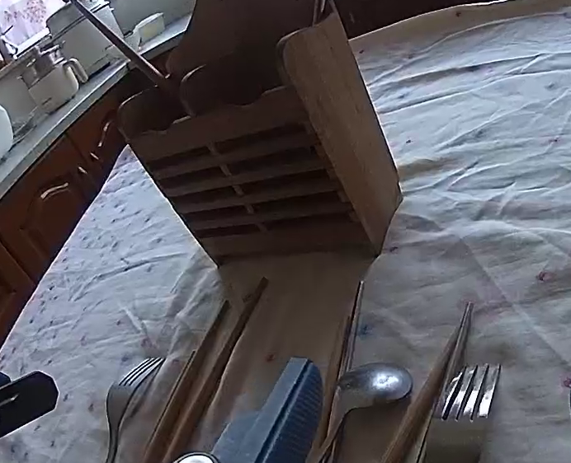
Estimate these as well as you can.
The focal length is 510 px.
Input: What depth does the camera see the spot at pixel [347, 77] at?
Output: 28.6 centimeters
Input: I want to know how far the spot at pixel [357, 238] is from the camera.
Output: 30.2 centimeters
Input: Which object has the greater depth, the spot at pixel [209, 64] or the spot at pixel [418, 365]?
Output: The spot at pixel [209, 64]
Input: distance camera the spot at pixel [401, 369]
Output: 22.9 centimeters
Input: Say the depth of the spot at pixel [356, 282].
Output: 29.4 centimeters
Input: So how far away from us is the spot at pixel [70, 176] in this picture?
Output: 131.7 centimeters
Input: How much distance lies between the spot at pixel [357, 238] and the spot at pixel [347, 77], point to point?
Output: 9.6 centimeters
